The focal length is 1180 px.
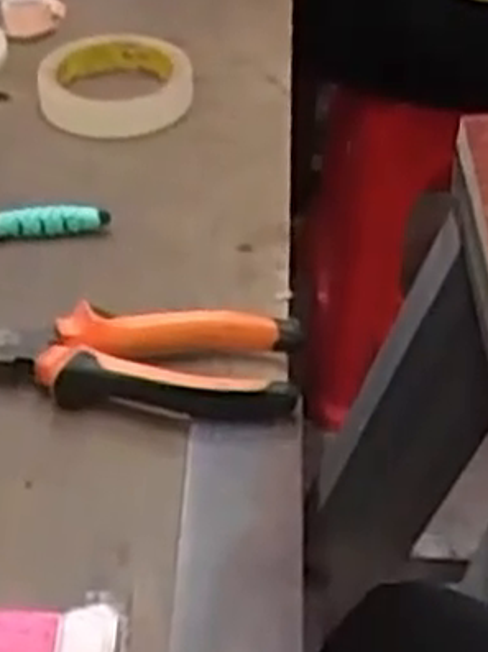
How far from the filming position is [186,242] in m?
0.637

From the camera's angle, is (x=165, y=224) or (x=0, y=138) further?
(x=0, y=138)

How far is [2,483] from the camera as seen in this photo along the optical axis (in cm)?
51.0

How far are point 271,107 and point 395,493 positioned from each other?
442mm

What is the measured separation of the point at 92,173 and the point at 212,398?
21.8 cm

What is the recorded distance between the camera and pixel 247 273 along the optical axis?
0.614 metres

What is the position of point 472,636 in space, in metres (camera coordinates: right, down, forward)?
(0.120, 0.162, 0.643)

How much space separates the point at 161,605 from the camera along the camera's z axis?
18.32 inches

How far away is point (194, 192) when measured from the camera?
65.2 cm

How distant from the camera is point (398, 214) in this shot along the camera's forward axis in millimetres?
1416

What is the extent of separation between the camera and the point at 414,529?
1.118 meters

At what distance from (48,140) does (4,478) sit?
270 millimetres

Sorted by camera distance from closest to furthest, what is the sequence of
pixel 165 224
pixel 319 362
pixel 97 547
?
1. pixel 97 547
2. pixel 165 224
3. pixel 319 362

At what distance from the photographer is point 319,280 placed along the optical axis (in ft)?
4.841

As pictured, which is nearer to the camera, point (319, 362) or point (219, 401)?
point (219, 401)

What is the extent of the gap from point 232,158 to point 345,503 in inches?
18.29

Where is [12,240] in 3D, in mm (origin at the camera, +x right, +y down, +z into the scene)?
(-125, -46, 632)

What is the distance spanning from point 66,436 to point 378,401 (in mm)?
458

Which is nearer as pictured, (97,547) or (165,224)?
(97,547)

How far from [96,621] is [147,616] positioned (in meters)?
0.027

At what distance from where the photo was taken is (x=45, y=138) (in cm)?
71.5

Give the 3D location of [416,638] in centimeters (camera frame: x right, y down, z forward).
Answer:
(9.0, 16.2, 63.9)

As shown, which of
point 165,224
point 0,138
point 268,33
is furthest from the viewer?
point 268,33
